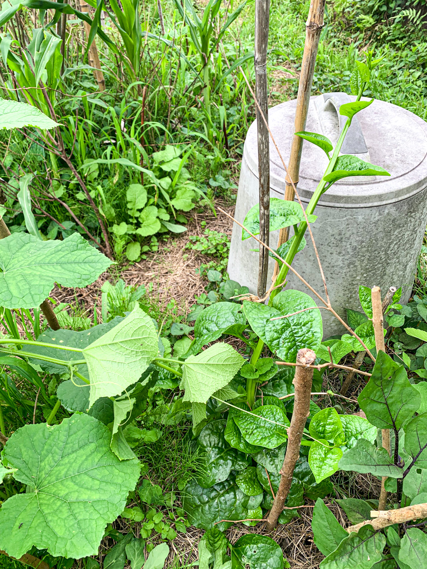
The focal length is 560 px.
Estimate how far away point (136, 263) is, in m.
1.83
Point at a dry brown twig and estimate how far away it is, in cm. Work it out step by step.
Pixel: (293, 431)
Edges: (273, 528), (309, 351)
Span in pixels = √((309 − 273)² + (528 − 351)²) = 181 px
Actual span ≈ 29.7 cm
Distance = focal length × actual span ÷ span in pixels = 560 × 29.7 ÷ 181 = 91.9 cm
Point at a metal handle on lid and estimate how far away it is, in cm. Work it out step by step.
Pixel: (355, 128)
Edges: (325, 93), (362, 153)
Span in pixels = √((362 − 325)² + (153 − 93)²) = 70 px
Actual span ≈ 16.8 cm
Distance = focal length × actual span ÷ span in pixels = 560 × 16.8 ÷ 70 = 134.4 cm
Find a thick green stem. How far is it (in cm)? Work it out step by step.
Pixel: (298, 240)
Edges: (248, 404), (364, 83)
Span in pixels = √((364 − 248)² + (404 − 83)²) = 341 px
Actual span ≈ 63.6 cm
Distance = focal length × actual span ÷ span in pixels = 560 × 63.6 ÷ 341 = 104.4 cm
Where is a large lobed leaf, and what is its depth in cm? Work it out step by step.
Pixel: (120, 355)
Edges: (88, 406), (149, 316)
Span in pixels = √((149 − 88)² + (406 − 316)²) = 109 px
Actual span ≈ 17.7 cm
Distance = focal length × actual span ÷ span in pixels = 560 × 17.7 ÷ 109 = 90.9 cm
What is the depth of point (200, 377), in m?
1.03
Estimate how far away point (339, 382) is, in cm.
144.4
